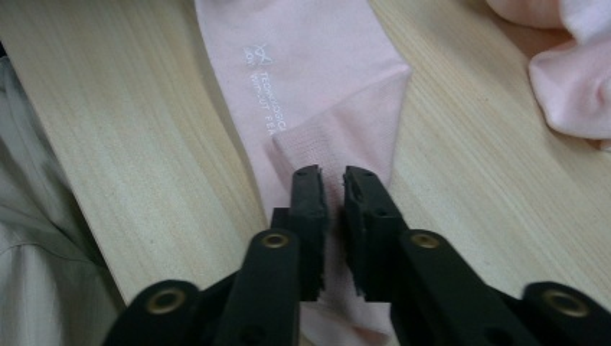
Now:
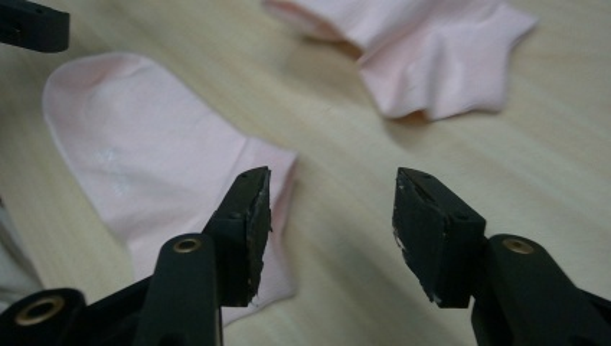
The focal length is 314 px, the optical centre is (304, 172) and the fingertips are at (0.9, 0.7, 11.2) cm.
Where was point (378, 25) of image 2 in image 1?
[601, 21]
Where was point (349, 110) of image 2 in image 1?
[510, 107]
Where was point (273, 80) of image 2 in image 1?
[424, 40]
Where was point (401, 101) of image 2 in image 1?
[588, 121]
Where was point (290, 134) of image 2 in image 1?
[441, 114]
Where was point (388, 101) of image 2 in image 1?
[560, 112]
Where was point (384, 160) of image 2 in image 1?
[542, 178]
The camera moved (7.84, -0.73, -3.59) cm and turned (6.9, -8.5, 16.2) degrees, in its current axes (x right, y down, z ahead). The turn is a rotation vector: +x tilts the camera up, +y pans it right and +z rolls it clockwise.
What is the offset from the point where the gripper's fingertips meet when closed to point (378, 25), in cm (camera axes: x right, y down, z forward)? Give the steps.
Match in image 1: (601, 21)
Lens distortion: small
Corrected for the turn = (601, 21) rotated by (-6.9, 8.5, -16.2) degrees = (619, -42)
Disparity in x = 619 − 378 = 241 px
Pixels from centre = 619 − 304 = 315 px
Depth = (focal length × move right − pixels from centre × move ahead) ÷ disparity = (314 × 7.84 − 315 × (-3.59)) ÷ 241 = (2461.76 − (-1130.85)) ÷ 241 = 3592.61 ÷ 241 = 14.9 cm
Right of the camera = (x − centre x) × depth ÷ focal length = (378 − 304) × 14.9 ÷ 314 = 3.5 cm
Down from the camera = (y − centre y) × depth ÷ focal length = (25 − 172) × 14.9 ÷ 314 = -7.0 cm
From the fingertips = (right, down, depth) − fingertips = (3.5, -7.0, 14.9) − (0.9, 0.7, 11.2) = (2.6, -7.7, 3.7) cm
Would the fingertips close on that exact spot? no
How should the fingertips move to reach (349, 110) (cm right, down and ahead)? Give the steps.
Match in image 1: (510, 107)
Lens distortion: small
Corrected for the turn = (510, 107) rotated by (-6.9, 8.5, -16.2) degrees = (551, 74)
Disparity in x = 551 − 349 = 202 px
Pixels from centre = 551 − 304 = 247 px
Depth = (focal length × move right − pixels from centre × move ahead) ÷ disparity = (314 × 7.84 − 247 × (-3.59)) ÷ 202 = (2461.76 − (-886.73)) ÷ 202 = 3348.49 ÷ 202 = 16.6 cm
Right of the camera = (x − centre x) × depth ÷ focal length = (349 − 304) × 16.6 ÷ 314 = 2.4 cm
Down from the camera = (y − centre y) × depth ÷ focal length = (110 − 172) × 16.6 ÷ 314 = -3.3 cm
From the fingertips = (right, down, depth) − fingertips = (2.4, -3.3, 16.6) − (0.9, 0.7, 11.2) = (1.5, -4.0, 5.4) cm
Would the fingertips close on that exact spot? no
